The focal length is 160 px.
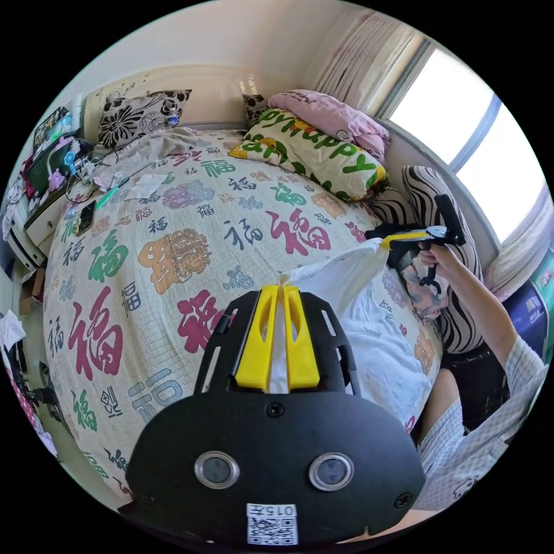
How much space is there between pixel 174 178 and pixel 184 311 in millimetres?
641

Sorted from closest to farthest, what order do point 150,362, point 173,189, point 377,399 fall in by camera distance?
point 150,362, point 377,399, point 173,189

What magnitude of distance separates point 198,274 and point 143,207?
0.401 m

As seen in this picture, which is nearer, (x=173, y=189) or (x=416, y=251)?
(x=173, y=189)

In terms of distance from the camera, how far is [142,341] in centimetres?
26.5

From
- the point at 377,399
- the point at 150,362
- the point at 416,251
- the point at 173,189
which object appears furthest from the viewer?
the point at 416,251

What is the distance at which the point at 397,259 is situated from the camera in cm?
67.0

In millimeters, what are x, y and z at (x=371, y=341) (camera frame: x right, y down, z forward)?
(292, 187, 447)

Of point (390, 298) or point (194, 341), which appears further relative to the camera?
point (390, 298)

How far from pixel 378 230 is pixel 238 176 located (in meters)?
0.781

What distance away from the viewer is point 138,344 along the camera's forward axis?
0.261 metres

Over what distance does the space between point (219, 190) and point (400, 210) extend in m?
1.059

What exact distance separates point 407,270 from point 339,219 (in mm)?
428

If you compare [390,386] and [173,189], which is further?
[173,189]

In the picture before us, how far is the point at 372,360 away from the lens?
16.47 inches

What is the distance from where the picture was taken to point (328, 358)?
0.069 m

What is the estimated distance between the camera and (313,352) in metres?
0.072

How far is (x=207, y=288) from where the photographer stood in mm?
387

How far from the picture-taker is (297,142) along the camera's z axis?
0.786 metres

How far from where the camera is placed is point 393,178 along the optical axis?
84.0 centimetres

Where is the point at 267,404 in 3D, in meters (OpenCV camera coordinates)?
(-0.004, 0.043, 0.048)

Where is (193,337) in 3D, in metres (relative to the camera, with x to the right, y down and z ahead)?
(-0.193, 0.124, 0.324)

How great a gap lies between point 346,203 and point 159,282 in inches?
38.77
